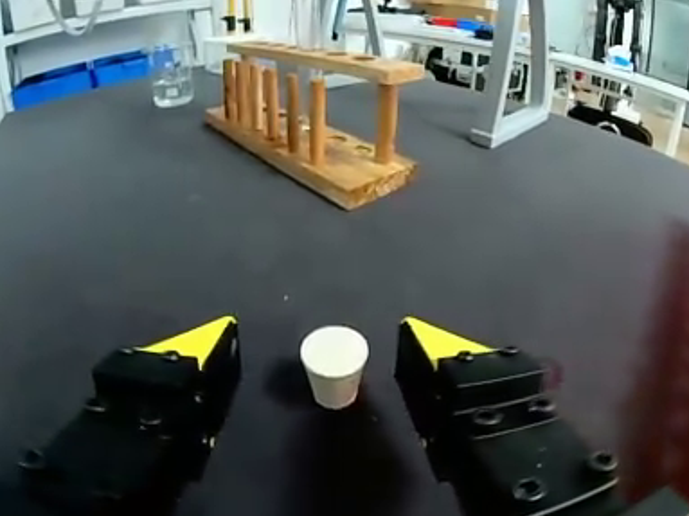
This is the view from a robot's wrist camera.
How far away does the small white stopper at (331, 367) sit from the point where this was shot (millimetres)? ~115 millimetres.
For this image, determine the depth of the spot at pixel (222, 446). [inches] ~4.3 inches.
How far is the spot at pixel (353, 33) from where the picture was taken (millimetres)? ~2276 millimetres.
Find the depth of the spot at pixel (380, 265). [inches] ~7.5 inches.
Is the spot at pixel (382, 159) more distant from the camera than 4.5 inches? Yes.
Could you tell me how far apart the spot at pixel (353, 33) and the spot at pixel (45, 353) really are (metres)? ~2.675 metres.
